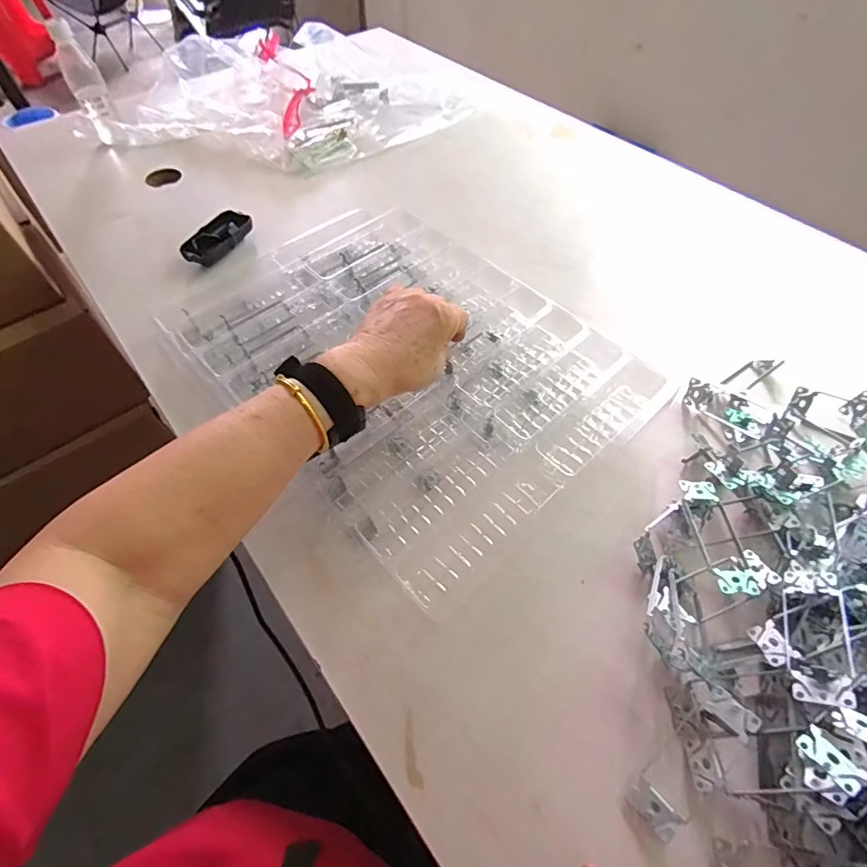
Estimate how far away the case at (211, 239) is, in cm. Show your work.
Opposite edges: (189, 262), (245, 214)
Real span ≈ 10.9 cm
Span in the image = √((245 - 189)² + (262 - 214)²) = 74 px
Focal length ≈ 480 px
Distance = focal length × real span / span in the image = 480 × 10.9 / 74 = 70.7 cm
